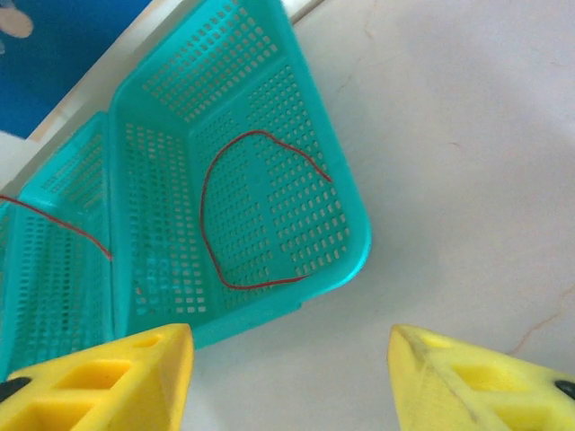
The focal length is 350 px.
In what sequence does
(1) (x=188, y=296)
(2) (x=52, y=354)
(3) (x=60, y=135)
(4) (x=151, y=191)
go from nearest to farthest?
(1) (x=188, y=296) → (4) (x=151, y=191) → (2) (x=52, y=354) → (3) (x=60, y=135)

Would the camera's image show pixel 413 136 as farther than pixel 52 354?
No

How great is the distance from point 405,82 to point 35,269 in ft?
1.896

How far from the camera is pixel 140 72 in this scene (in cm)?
43.3

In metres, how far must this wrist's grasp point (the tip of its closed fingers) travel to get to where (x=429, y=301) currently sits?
0.220

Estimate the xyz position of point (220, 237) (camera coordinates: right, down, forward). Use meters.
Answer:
(-0.079, 0.027, 0.428)

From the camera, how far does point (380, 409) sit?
280mm

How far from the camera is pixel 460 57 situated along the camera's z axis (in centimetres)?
31.5

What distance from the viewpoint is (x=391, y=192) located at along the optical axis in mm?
321

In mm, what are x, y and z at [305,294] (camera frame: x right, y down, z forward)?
(12, 51, 226)

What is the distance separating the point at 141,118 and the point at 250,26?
0.606 ft

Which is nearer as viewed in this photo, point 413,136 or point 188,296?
point 413,136

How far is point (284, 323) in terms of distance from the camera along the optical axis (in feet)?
1.149

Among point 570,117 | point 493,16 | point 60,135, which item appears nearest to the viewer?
point 570,117

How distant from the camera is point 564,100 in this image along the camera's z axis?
261 mm

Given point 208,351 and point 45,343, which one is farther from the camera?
point 45,343

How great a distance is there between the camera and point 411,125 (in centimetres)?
32.6

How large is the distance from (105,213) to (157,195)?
62mm

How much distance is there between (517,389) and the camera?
64 mm

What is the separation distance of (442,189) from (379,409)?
187mm

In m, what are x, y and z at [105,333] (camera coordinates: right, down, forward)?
(-0.172, 0.113, 0.335)

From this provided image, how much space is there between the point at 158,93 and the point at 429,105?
0.334 m

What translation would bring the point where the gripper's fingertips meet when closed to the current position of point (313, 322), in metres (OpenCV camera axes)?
(0.024, 0.067, 0.238)

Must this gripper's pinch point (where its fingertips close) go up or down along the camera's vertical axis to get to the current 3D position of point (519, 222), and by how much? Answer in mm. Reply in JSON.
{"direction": "up", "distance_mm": 29}

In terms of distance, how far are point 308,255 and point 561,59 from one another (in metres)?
0.260

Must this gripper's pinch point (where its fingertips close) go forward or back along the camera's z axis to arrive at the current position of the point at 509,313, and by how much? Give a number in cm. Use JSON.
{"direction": "forward", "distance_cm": 15.3}

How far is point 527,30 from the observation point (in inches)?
11.34
